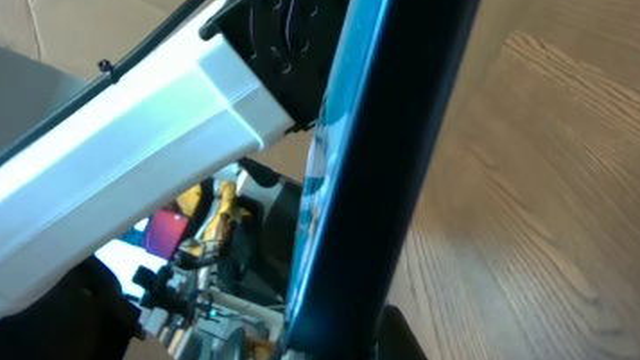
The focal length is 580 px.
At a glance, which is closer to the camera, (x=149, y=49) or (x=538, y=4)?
(x=149, y=49)

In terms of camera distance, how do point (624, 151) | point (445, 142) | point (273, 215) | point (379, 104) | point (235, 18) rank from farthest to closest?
point (273, 215) > point (445, 142) > point (624, 151) > point (235, 18) > point (379, 104)

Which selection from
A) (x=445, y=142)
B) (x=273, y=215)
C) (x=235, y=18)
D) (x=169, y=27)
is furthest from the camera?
(x=273, y=215)

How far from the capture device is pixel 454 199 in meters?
0.801

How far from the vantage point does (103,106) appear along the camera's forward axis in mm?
245

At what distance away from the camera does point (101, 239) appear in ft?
0.895

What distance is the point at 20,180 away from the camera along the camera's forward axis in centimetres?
26.0

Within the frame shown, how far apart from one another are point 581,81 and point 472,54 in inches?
11.39

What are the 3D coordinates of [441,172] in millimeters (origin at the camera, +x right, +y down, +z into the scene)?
(186, -12, 874)

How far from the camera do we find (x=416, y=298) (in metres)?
0.790

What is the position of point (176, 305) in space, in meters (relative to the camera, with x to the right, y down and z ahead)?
(-0.573, 0.501, 2.473)

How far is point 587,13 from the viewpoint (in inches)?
26.38

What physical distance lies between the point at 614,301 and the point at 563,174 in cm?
16.3

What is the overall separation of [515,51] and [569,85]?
18.2cm

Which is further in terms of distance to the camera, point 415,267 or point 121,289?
point 415,267

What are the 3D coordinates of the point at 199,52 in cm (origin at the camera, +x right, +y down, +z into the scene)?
(-4.5, -4.8, 21.9)

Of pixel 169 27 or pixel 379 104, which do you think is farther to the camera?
pixel 169 27

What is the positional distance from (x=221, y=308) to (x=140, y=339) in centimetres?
240.1

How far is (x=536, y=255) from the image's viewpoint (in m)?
0.584

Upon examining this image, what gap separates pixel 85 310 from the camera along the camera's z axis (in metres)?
0.340

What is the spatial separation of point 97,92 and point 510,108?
61.2 cm

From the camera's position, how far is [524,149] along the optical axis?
26.81 inches
